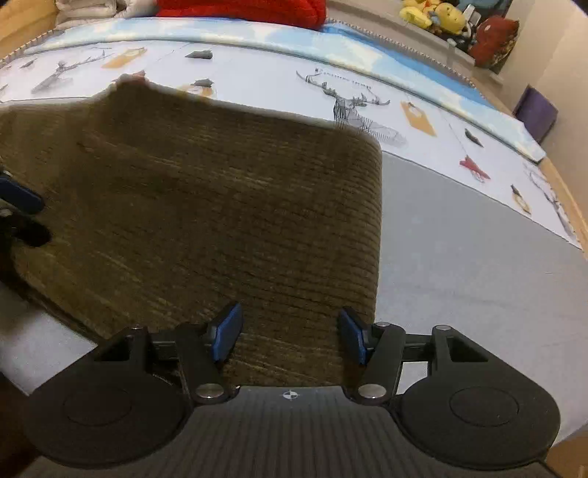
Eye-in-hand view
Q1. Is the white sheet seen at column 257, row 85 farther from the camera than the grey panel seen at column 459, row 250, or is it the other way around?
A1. The white sheet

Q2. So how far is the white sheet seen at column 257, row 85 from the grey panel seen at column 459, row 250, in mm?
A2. Approximately 385mm

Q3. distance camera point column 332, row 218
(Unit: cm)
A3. Approximately 18.3cm

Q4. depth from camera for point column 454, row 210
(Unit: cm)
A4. Approximately 31.7cm

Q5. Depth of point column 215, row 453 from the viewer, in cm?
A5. Approximately 3.7cm

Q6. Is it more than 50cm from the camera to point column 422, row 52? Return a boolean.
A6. True

